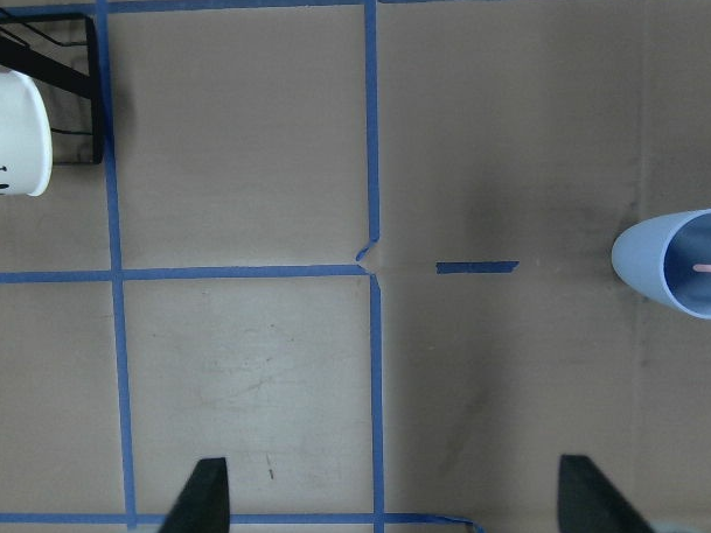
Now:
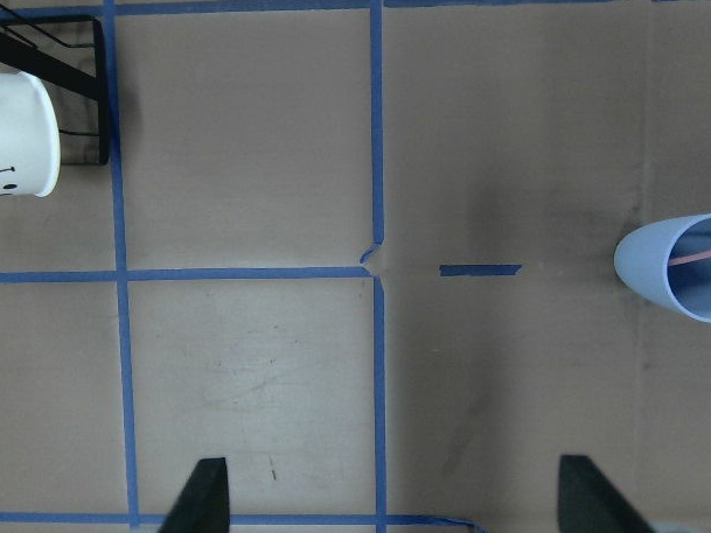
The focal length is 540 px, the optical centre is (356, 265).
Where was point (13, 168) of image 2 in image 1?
[5, 168]
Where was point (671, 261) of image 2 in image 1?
[668, 258]
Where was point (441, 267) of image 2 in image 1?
[438, 265]
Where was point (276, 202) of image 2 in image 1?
[271, 200]
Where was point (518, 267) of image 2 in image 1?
[515, 264]
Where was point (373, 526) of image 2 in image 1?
[371, 525]
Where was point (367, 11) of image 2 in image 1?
[361, 7]
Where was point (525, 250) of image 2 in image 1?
[522, 247]
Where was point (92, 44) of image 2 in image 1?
[85, 43]
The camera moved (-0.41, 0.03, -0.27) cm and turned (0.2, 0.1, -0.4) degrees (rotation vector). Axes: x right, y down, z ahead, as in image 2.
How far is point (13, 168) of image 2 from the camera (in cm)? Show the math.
Same point in image 1: (5, 168)
Lens distortion: small
Without the rotation = (5, 168) rotated by (-0.2, -0.1, 0.4) degrees = (5, 167)
Shift in x = 5 - 13 = -8 px, too small to triangulate
Estimated depth ≈ 38.3 cm
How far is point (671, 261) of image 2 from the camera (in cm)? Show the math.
Same point in image 1: (668, 258)
Lens distortion: small
Without the rotation = (668, 258) rotated by (-0.2, -0.1, 0.4) degrees = (667, 262)
Shift in x = 667 - 671 = -4 px, too small to triangulate
Estimated depth ≈ 47.1 cm
